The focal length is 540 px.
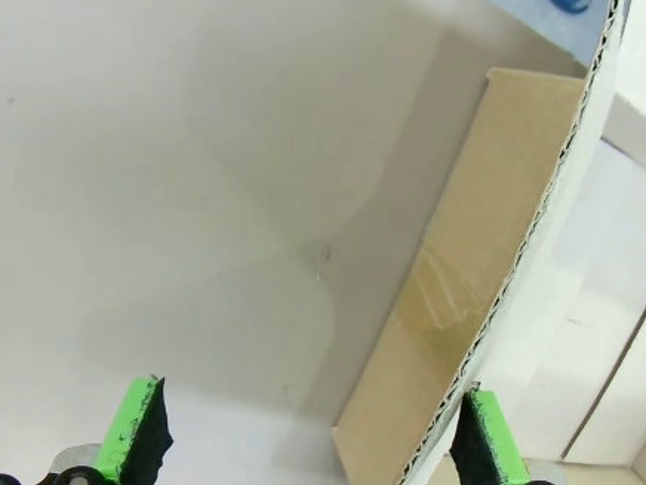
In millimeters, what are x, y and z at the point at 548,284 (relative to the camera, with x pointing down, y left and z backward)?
(27, -153, -342)

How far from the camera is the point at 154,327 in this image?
296mm

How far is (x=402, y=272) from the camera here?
1.054 feet

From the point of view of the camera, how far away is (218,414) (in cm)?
32.5

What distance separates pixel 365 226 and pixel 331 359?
0.287ft

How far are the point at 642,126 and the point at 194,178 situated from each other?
9.19 inches

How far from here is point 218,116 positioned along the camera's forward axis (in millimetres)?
268

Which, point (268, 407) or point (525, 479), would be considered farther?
point (268, 407)

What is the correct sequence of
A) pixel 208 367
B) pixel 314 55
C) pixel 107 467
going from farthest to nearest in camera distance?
1. pixel 208 367
2. pixel 314 55
3. pixel 107 467

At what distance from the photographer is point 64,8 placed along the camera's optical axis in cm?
23.1

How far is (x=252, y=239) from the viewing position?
0.29 m

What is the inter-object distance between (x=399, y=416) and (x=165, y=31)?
0.23m

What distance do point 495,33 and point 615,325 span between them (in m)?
0.24

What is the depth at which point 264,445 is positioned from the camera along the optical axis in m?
0.34

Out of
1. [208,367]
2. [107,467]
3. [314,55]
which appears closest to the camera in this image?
[107,467]

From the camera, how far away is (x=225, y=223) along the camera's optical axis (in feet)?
0.94

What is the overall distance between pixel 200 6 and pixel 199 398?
0.746 ft

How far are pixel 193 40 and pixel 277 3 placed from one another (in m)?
0.05

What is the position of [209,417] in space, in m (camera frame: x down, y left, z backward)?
(0.111, 0.071, -0.324)

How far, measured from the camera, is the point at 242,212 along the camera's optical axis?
28.7 cm

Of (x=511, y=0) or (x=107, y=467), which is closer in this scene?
(x=107, y=467)

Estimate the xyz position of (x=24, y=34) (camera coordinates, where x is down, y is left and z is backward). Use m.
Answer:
(-0.108, 0.149, -0.230)

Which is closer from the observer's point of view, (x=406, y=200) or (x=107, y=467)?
(x=107, y=467)
